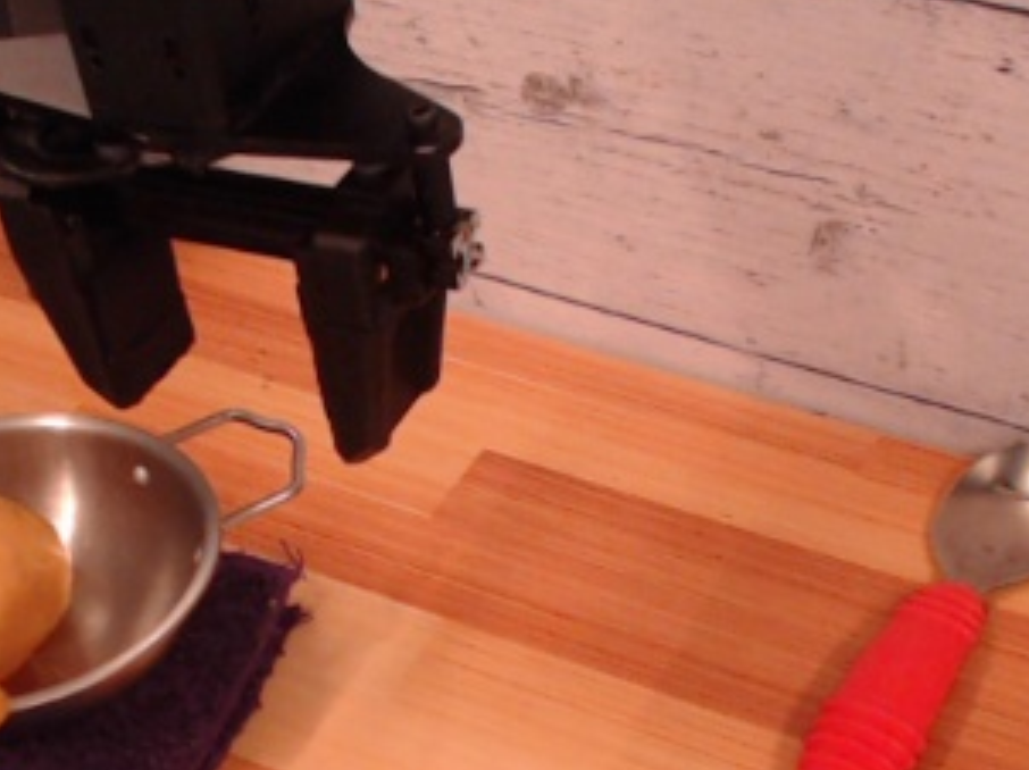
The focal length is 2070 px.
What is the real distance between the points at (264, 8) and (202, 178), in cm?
3.6
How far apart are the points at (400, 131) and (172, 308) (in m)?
0.090
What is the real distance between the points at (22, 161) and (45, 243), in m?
0.015
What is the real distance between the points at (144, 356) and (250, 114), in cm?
7.3
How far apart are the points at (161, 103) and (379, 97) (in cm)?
3.6
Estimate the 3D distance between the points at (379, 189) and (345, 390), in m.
0.038
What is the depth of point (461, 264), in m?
0.349
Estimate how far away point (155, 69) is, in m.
0.337
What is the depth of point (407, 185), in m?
0.346
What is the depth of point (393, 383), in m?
0.363
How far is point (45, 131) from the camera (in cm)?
37.1
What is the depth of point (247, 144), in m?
0.340
